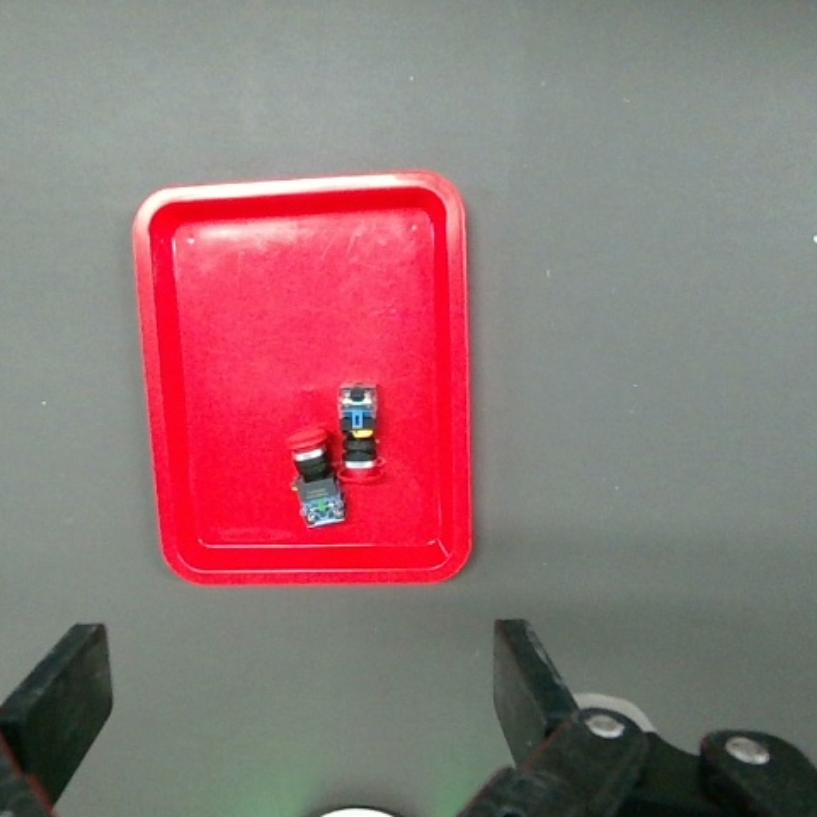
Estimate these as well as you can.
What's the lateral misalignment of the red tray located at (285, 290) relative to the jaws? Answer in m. Left: 0.041m
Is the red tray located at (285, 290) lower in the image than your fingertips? No
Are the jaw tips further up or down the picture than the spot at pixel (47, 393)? Down
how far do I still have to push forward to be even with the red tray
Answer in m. About 0.406m
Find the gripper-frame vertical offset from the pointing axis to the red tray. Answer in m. Up: 0.133m
